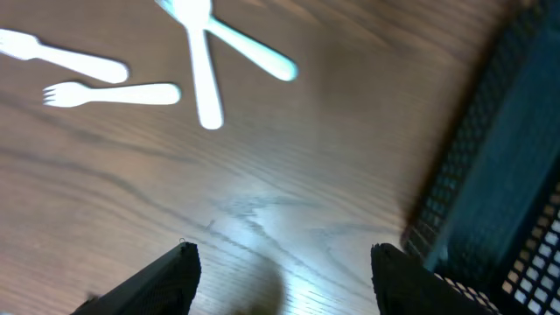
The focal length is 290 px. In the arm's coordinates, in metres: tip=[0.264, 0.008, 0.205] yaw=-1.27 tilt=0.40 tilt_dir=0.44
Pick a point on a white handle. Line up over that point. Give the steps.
White handle: pixel (276, 65)
Spot straight below the gripper: (293, 177)
Gap right in the image ≈ -0.018 m
Gap up in the image ≈ 0.120 m
Image right, in the arm's axes = (cos(yaw), sin(yaw)) = (cos(-1.27), sin(-1.27)) = (0.296, -0.955)
Image up, in the arm's axes = (-sin(yaw), cos(yaw)) = (0.955, 0.296)
Move = gap right × image right + gap up × image up = -0.018 × (0.296, -0.955) + 0.120 × (0.955, 0.296) = (0.109, 0.053) m
Target = tip + move = (0.264, 0.008) + (0.109, 0.053) = (0.373, 0.061) m
Distance to move = √(0.109² + 0.053²) = 0.121 m
Lined up already (within 0.02 m)? 0.121 ≥ 0.02, so no
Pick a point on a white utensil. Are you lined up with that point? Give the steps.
White utensil: pixel (68, 94)
Spot straight below the gripper: (293, 177)
Gap right in the image ≈ -0.258 m
Gap up in the image ≈ 0.092 m
Image right, in the arm's axes = (cos(yaw), sin(yaw)) = (cos(-1.27), sin(-1.27)) = (0.296, -0.955)
Image up, in the arm's axes = (-sin(yaw), cos(yaw)) = (0.955, 0.296)
Move = gap right × image right + gap up × image up = -0.258 × (0.296, -0.955) + 0.092 × (0.955, 0.296) = (0.011, 0.274) m
Target = tip + move = (0.264, 0.008) + (0.011, 0.274) = (0.275, 0.282) m
Distance to move = √(0.011² + 0.274²) = 0.274 m
Lined up (within 0.02 m)? 0.274 ≥ 0.02, so no
